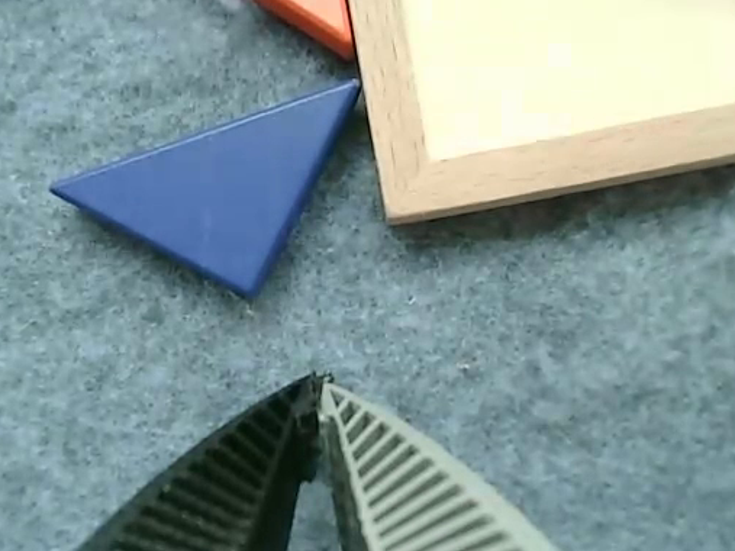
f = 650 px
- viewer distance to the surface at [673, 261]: 0.132 m
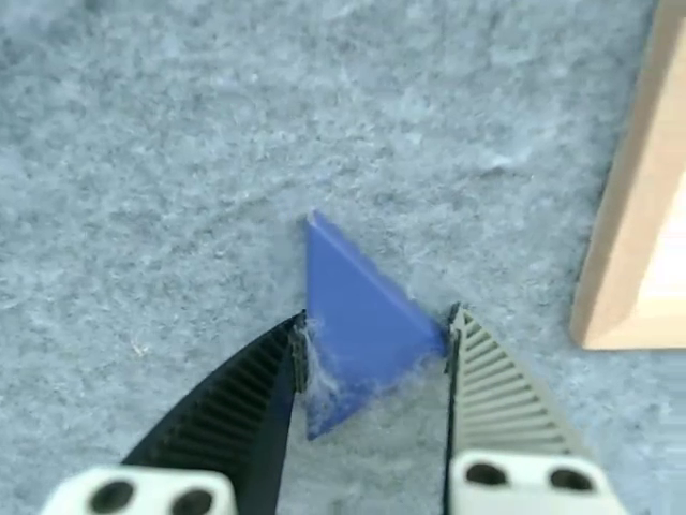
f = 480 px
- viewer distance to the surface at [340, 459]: 0.147 m
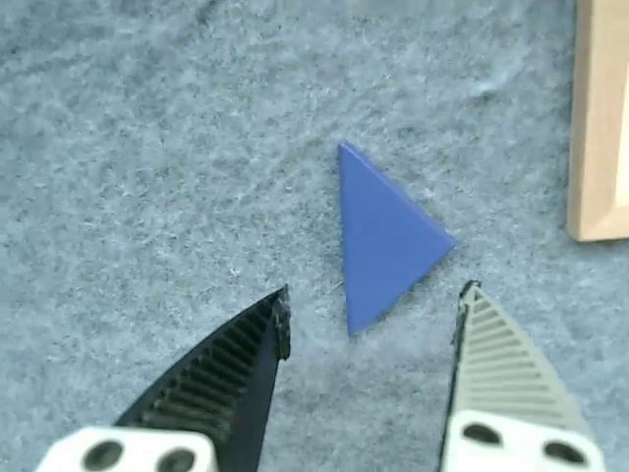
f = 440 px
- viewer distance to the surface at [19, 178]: 0.149 m
